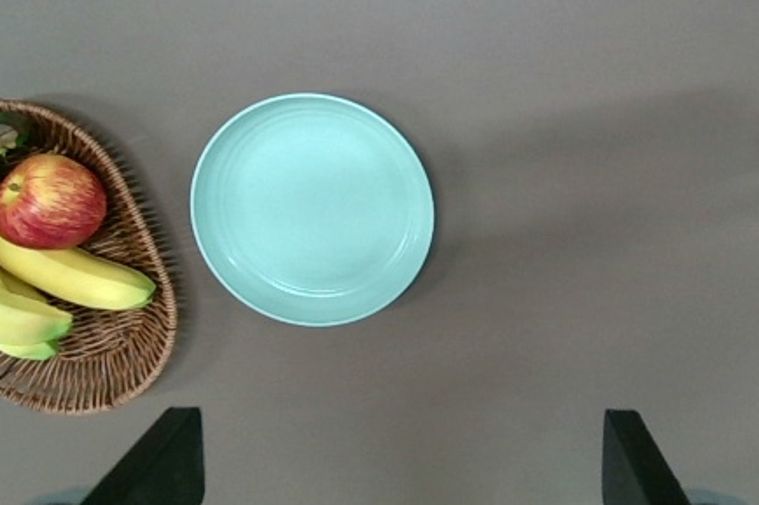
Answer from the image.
Q1. Rotating the image by a full turn, which half holds the red-yellow apple, left or right?
A) right B) left
A1. B

Q2. For 'the gripper does not have the red-yellow apple on its ___ side' to be accurate in the camera view, which word goes in the blank, left or right?
A) left B) right
A2. B

